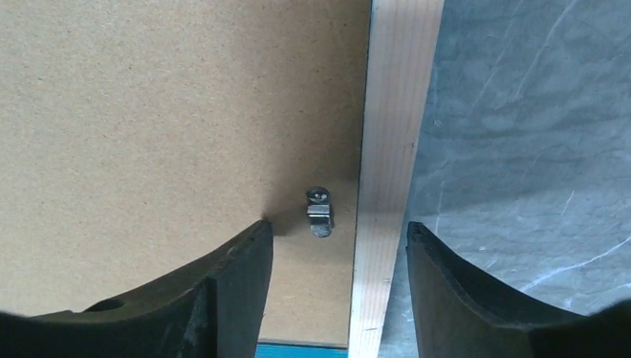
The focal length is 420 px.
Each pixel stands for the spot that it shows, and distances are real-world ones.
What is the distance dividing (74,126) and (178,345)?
0.10m

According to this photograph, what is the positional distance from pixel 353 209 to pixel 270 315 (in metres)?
0.09

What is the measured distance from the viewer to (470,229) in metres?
0.16

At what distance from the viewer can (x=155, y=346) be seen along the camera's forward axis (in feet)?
0.21

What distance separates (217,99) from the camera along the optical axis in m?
0.13

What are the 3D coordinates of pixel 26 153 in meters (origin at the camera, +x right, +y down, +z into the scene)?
(-0.099, -0.009, 0.152)

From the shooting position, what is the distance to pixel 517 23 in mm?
101

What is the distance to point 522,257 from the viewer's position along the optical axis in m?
0.17

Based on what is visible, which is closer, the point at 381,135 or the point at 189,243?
the point at 381,135

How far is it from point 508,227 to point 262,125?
0.330 ft

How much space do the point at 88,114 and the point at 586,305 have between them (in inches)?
8.80

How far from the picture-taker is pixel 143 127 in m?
0.14

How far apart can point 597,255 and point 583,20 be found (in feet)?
0.35

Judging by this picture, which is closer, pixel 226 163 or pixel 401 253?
pixel 226 163

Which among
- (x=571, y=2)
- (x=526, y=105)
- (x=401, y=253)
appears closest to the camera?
(x=571, y=2)

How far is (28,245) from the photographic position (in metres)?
0.19

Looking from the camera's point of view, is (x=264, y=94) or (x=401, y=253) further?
(x=401, y=253)

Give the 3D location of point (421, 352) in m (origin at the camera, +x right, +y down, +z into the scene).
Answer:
(0.030, 0.048, 0.114)

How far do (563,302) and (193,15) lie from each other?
19.7 cm

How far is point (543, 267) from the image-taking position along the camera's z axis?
0.17 meters

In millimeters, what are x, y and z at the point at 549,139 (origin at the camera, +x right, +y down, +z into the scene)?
(74, -13, 125)

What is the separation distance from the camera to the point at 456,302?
0.07 meters

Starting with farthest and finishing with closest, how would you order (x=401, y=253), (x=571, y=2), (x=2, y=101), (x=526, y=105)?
(x=401, y=253)
(x=2, y=101)
(x=526, y=105)
(x=571, y=2)
